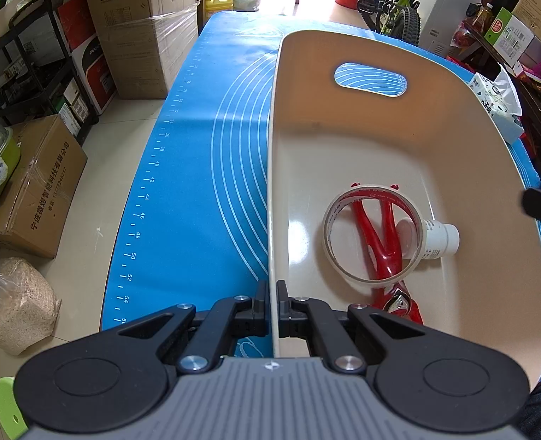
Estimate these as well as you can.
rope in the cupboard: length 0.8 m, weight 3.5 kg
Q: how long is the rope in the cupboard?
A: the rope is 0.8 m long.
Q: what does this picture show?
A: a gripper's dark jaws are over the edge of a cream plastic bin holding a few items, on a blue mat with white markings.
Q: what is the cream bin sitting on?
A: it's on the blue mat.
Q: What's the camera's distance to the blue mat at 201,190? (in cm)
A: About 24.4 centimeters.
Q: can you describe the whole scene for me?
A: a cream bin with a handle hole sits on a blue mat printed with white lines and curves, and inside it are a clear ring, something with red handles and a small white cylinder. the dark gripper reaches in from the bottom of the view. around the mat there's a pale tiled floor with cardboard boxes and a dark shelf on the left, and some clutter at the top right.
